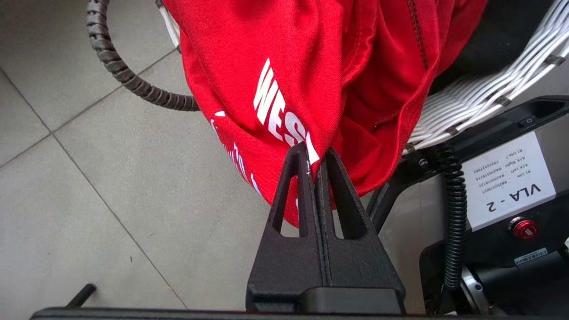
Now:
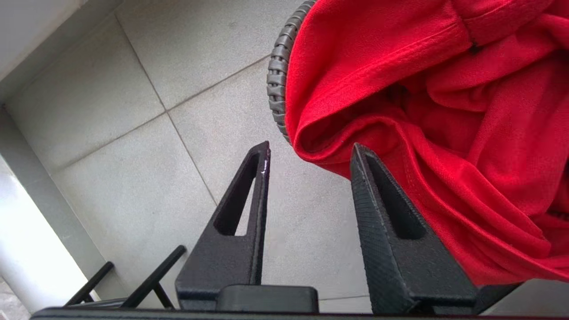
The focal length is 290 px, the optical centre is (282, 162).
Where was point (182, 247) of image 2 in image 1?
[90, 285]
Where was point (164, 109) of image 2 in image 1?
[49, 131]
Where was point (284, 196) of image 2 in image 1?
[194, 203]
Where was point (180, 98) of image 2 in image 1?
[66, 116]
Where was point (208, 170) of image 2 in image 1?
[109, 190]
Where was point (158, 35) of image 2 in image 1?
[29, 51]
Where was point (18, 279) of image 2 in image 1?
out of view
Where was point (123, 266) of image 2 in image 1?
out of view
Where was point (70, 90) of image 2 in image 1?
out of view
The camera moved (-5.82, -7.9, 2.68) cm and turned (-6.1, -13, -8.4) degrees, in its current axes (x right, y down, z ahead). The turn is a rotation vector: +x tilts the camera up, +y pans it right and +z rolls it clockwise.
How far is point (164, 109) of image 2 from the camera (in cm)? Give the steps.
Same point in image 1: (49, 131)
Lens distortion: small
Without the rotation = (49, 131) rotated by (6.1, 13, 8.4) degrees = (146, 80)
Shift in y = 80 - 109 = -29 px
Pixels from centre = 80 - 162 = -82 px
Depth = (focal length × move down - pixels from centre × move ahead) / shift = (290 × (-7.9) - (-82) × 2.68) / (-29) = (-2291 - (-219.76)) / (-29) = -2071.24 / (-29) = 71.4 cm
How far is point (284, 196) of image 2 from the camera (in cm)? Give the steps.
Same point in image 1: (194, 203)
Lens distortion: small
Without the rotation = (194, 203) rotated by (6.1, 13, 8.4) degrees = (260, 163)
Shift in y = 163 - 196 = -33 px
Pixels from centre = 163 - 162 = 1 px
Depth = (focal length × move down - pixels from centre × move ahead) / shift = (290 × (-7.9) - 1 × 2.68) / (-33) = (-2291 - 2.68) / (-33) = -2293.68 / (-33) = 69.5 cm
